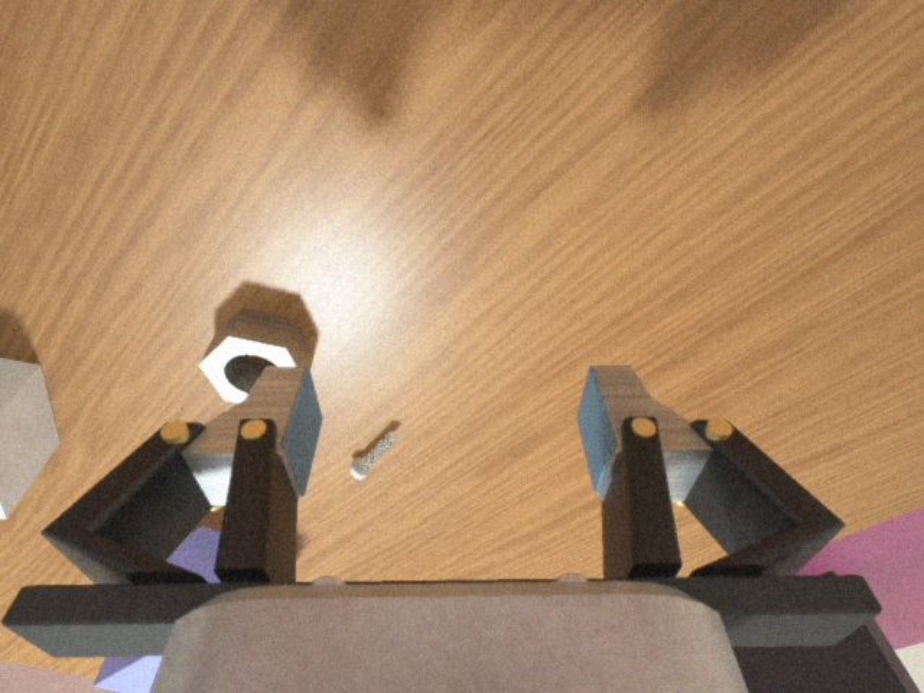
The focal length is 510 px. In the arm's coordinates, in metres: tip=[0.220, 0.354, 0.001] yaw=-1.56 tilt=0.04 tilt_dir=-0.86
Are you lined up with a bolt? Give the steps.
Bolt: at (363, 462)
Going straight down, the gripper lands at: (443, 250)
Gap right in the picture ≈ -0.039 m
Gap up in the picture ≈ -0.109 m
Picture right, in the arm's axes = (cos(yaw), sin(yaw)) = (cos(-1.56), sin(-1.56)) = (0.011, -1.000)
Picture up, in the arm's axes = (-sin(yaw), cos(yaw)) = (1.000, 0.011)
Move = gap right × picture right + gap up × picture up = -0.039 × (0.011, -1.000) + (-0.109) × (1.000, 0.011) = (-0.109, 0.038) m
Goal = tip + move = (0.220, 0.354) + (-0.109, 0.038) = (0.111, 0.392) m
Distance to move = √((-0.109)² + 0.038²) = 0.115 m
Lined up (within 0.02 m)? 0.115 ≥ 0.02, so no
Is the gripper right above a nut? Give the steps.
Nut: at (256, 340)
Going straight down, the gripper lands at: (443, 250)
Gap right in the picture ≈ -0.065 m
Gap up in the picture ≈ -0.025 m
Picture right, in the arm's axes = (cos(yaw), sin(yaw)) = (cos(-1.56), sin(-1.56)) = (0.011, -1.000)
Picture up, in the arm's axes = (-sin(yaw), cos(yaw)) = (1.000, 0.011)
Move = gap right × picture right + gap up × picture up = -0.065 × (0.011, -1.000) + (-0.025) × (1.000, 0.011) = (-0.026, 0.065) m
Goal = tip + move = (0.220, 0.354) + (-0.026, 0.065) = (0.194, 0.419) m
Distance to move = √((-0.026)² + 0.065²) = 0.070 m
Lined up (within 0.02 m)? 0.070 ≥ 0.02, so no
